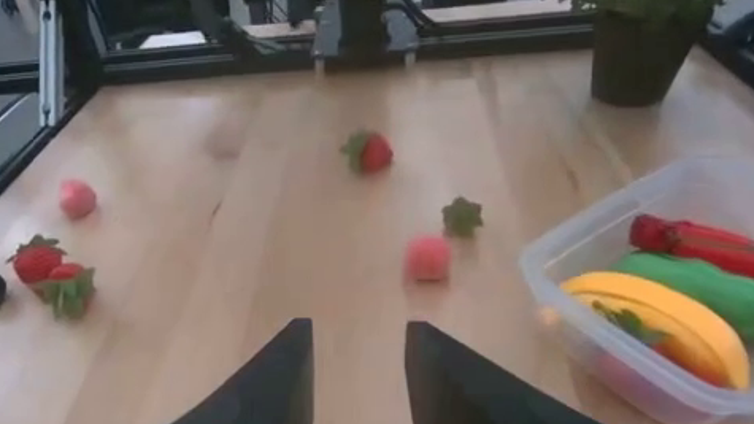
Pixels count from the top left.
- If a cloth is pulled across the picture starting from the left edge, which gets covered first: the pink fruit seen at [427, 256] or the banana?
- the pink fruit
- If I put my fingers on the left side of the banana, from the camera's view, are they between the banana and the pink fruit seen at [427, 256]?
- yes
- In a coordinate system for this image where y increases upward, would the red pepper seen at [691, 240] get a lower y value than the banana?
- no
